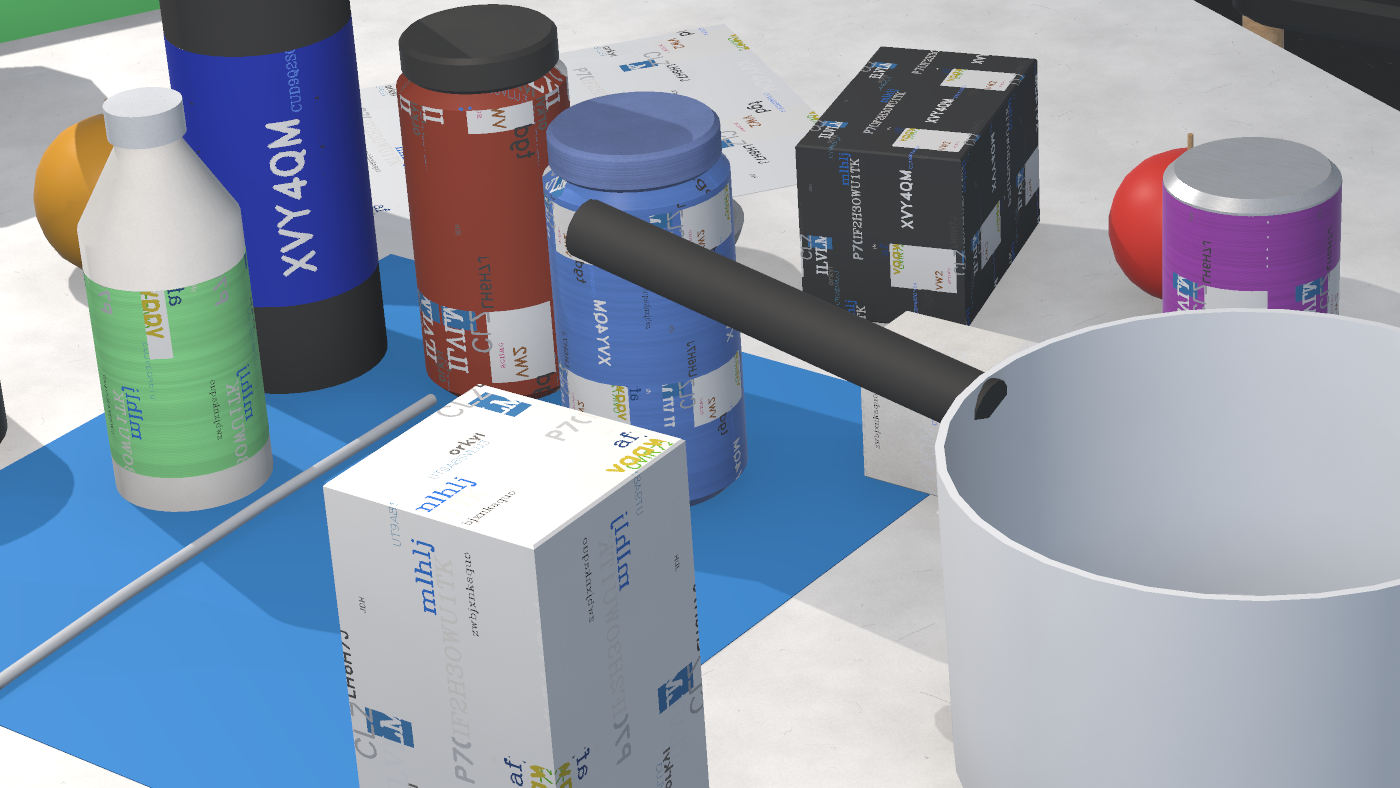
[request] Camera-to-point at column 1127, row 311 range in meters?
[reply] 1.49
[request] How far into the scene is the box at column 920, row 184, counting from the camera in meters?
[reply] 1.45
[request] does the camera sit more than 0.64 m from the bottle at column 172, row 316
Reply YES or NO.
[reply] YES.
